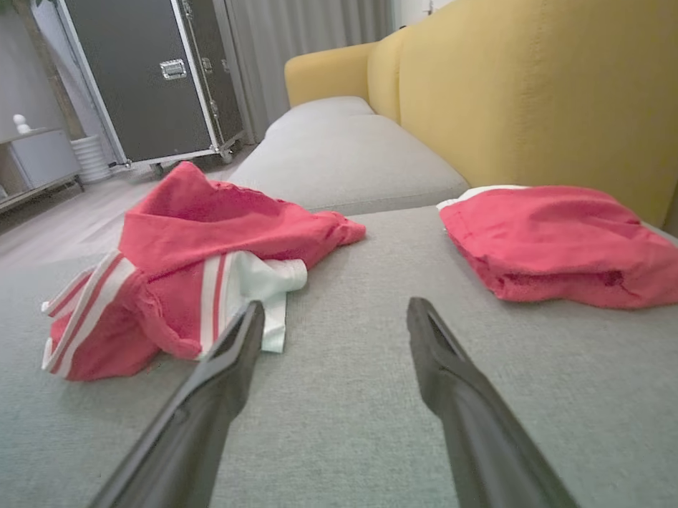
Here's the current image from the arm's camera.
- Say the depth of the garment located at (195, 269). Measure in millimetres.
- approx. 241 mm
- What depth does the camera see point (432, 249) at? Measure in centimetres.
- approx. 35.2 cm
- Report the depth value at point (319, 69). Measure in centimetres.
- approx. 262.7 cm
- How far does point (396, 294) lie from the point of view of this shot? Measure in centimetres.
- approx. 28.8 cm
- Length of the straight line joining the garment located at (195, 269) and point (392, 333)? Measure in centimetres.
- approx. 14.5 cm
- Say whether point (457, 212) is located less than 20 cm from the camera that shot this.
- nope
